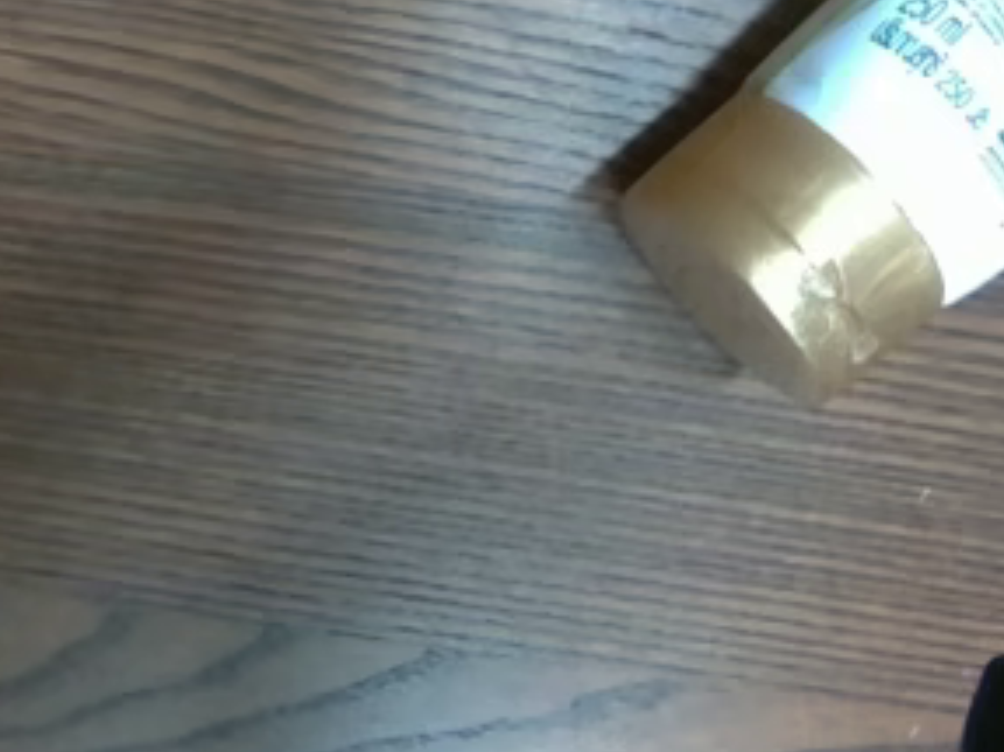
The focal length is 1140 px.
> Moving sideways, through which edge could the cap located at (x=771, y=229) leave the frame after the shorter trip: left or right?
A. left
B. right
B
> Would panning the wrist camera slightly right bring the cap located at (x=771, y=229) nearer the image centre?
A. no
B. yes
B
